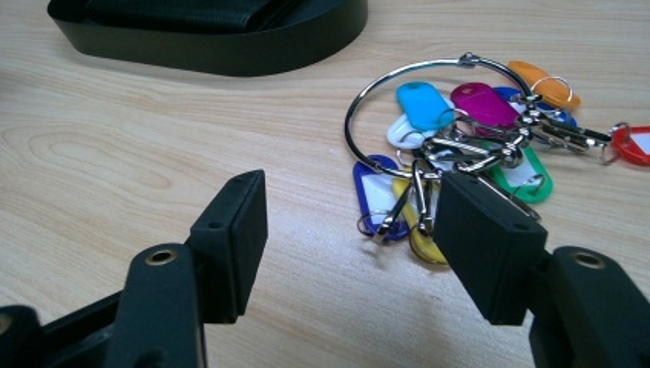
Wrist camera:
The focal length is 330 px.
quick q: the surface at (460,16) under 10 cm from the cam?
no

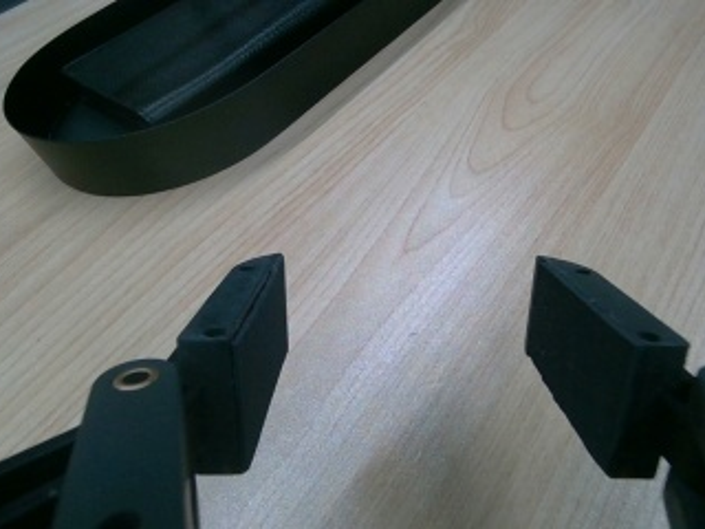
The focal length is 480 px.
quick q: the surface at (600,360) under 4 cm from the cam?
no

